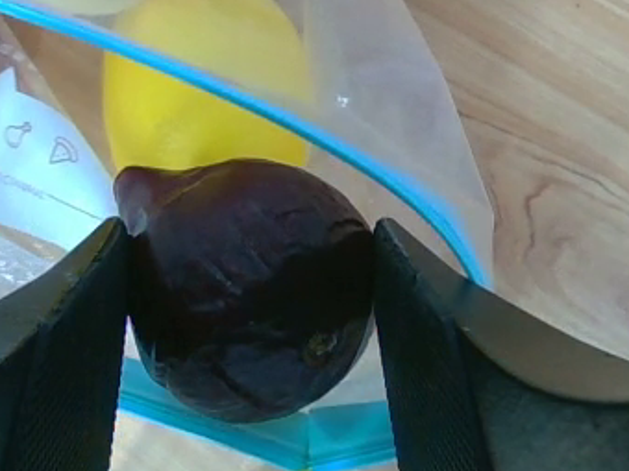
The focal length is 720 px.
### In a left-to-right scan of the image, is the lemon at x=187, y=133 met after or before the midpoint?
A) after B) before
B

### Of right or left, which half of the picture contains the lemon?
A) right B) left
B

